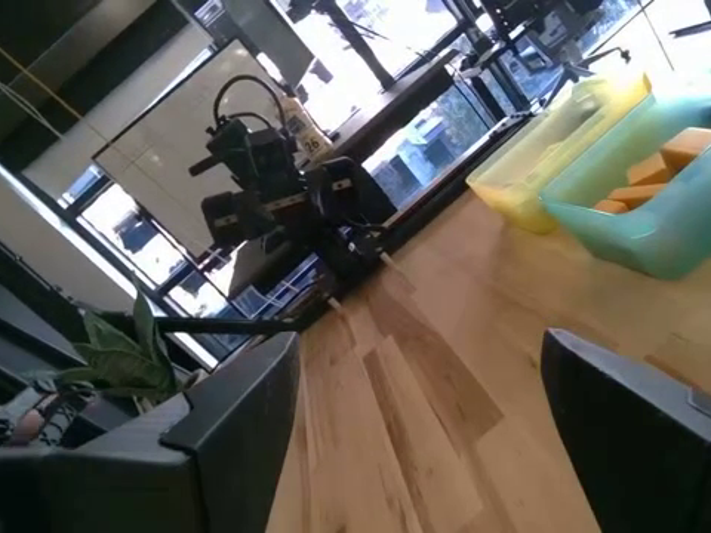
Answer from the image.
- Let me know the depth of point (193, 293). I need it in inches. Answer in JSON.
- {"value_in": 145.2}
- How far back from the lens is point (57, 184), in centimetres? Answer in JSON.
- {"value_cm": 338.2}
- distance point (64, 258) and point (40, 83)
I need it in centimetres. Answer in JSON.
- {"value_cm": 114.2}
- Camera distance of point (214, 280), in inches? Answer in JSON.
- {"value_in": 136.7}
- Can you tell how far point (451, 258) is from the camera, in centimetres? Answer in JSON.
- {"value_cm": 60.9}
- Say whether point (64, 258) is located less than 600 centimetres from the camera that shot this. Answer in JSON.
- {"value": true}
